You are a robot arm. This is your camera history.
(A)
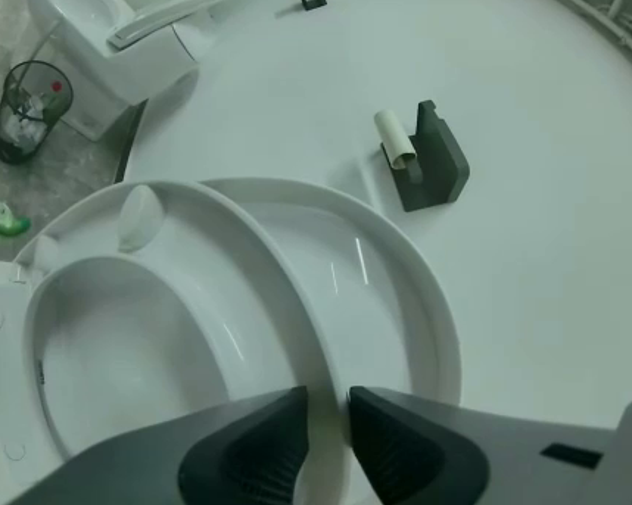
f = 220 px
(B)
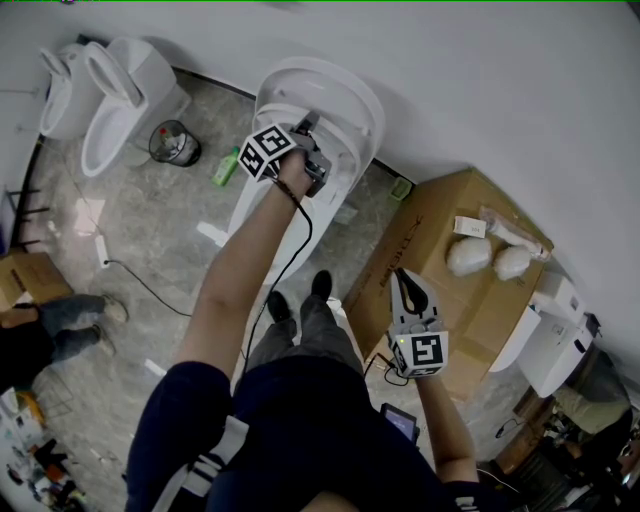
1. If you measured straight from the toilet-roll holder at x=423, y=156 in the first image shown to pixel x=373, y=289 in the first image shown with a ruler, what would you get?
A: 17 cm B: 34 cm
B
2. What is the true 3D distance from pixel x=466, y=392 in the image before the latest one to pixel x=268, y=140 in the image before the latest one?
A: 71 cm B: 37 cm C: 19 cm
A
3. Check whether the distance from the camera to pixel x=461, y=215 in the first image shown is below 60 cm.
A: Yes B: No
A
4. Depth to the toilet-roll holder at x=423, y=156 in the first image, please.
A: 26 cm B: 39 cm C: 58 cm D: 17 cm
B
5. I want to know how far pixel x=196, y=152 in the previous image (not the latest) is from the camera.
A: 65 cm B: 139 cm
A
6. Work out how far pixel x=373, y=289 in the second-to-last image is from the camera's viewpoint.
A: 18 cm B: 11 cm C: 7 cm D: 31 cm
A
